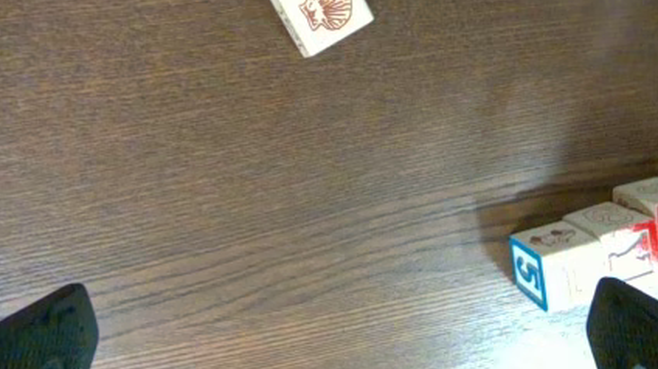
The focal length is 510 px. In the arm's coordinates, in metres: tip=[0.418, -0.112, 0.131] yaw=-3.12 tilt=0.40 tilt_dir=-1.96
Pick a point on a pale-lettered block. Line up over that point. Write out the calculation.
Pale-lettered block: at (556, 253)
Going straight down, the gripper lands at: (293, 177)
Gap right in the picture ≈ 0.115 m
Gap up in the picture ≈ -0.031 m
Picture right, in the arm's axes = (cos(yaw), sin(yaw)) = (cos(-3.12), sin(-3.12)) = (-1.000, -0.022)
Picture up, in the arm's axes = (-sin(yaw), cos(yaw)) = (0.022, -1.000)
Move = gap right × picture right + gap up × picture up = 0.115 × (-1.000, -0.022) + (-0.031) × (0.022, -1.000) = (-0.116, 0.028) m
New position = tip + move = (0.418, -0.112) + (-0.116, 0.028) = (0.302, -0.084) m
Distance to move = √((-0.116)² + 0.028²) = 0.119 m
Lined up already (within 0.02 m)? 0.119 ≥ 0.02, so no
